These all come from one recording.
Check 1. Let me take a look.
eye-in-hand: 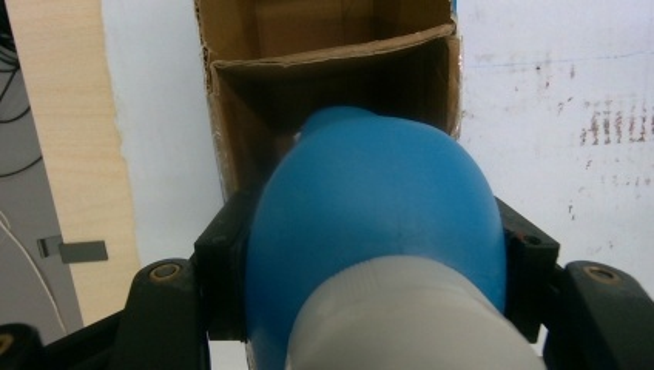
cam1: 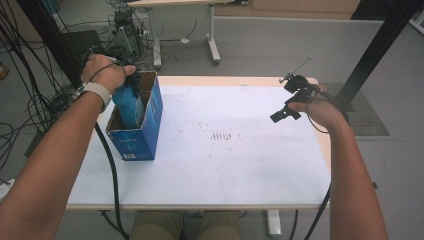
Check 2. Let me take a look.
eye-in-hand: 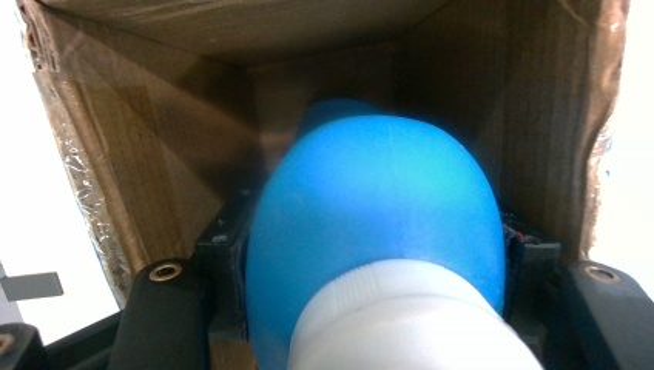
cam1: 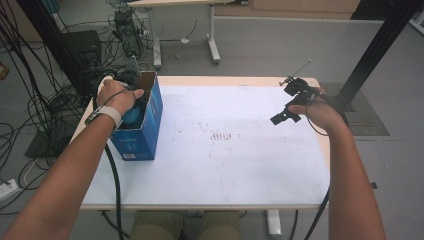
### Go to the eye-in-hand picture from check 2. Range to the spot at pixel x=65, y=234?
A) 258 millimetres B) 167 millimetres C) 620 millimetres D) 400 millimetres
A) 258 millimetres

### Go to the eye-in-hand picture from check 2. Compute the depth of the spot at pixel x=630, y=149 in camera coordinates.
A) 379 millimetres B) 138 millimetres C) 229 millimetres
C) 229 millimetres

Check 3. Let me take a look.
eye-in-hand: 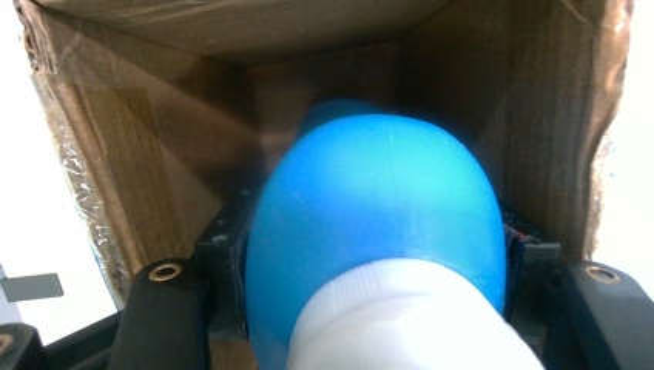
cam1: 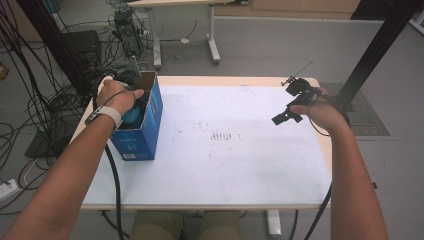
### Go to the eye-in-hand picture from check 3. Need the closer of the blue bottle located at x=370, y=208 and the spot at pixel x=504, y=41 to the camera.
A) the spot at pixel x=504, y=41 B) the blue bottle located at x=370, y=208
B) the blue bottle located at x=370, y=208

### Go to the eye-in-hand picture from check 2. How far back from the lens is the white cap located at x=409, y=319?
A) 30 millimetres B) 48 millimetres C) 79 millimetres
B) 48 millimetres

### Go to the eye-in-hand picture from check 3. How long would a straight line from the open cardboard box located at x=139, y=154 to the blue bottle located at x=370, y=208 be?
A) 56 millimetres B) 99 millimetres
A) 56 millimetres

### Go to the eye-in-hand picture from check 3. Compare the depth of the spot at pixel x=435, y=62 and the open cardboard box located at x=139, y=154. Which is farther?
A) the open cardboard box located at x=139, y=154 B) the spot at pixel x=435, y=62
B) the spot at pixel x=435, y=62

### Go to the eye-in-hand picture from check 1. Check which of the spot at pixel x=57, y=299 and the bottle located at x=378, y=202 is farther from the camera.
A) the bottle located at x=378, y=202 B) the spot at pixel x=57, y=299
B) the spot at pixel x=57, y=299

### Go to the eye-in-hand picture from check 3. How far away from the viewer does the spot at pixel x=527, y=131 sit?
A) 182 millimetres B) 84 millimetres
B) 84 millimetres

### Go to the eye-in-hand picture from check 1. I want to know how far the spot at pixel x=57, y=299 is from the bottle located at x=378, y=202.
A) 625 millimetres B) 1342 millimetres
B) 1342 millimetres

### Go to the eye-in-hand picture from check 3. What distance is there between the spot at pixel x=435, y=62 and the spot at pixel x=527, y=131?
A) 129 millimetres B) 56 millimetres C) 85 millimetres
B) 56 millimetres

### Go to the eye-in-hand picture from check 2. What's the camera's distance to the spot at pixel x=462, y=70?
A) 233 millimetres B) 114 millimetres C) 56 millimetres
B) 114 millimetres

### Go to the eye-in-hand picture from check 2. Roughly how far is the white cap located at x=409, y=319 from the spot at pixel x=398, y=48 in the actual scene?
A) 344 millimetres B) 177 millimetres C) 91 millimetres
B) 177 millimetres

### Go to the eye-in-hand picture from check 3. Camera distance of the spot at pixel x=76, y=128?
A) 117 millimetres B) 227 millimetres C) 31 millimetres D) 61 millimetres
D) 61 millimetres

